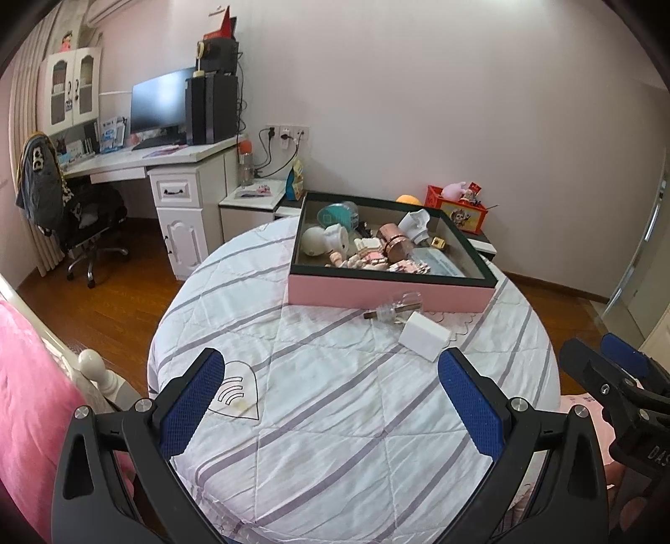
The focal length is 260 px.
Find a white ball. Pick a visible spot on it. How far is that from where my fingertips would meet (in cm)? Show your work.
Where the fingertips would meet: at (328, 342), depth ≈ 13.1 cm
White ball: at (313, 242), depth ≈ 36.5 cm
Forward = object depth - fingertip depth = 36.5 - 13.1 = 23.4 cm
Right of the fingertips ≈ -2.2 cm
Down from the fingertips ≈ -8.1 cm
Straight-line distance = sqrt(forward^2 + right^2 + down^2) = sqrt(23.4^2 + (-2.2)^2 + (-8.1)^2) = 24.9 cm
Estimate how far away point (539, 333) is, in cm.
29.8
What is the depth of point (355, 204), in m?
0.437
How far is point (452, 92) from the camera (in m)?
1.024
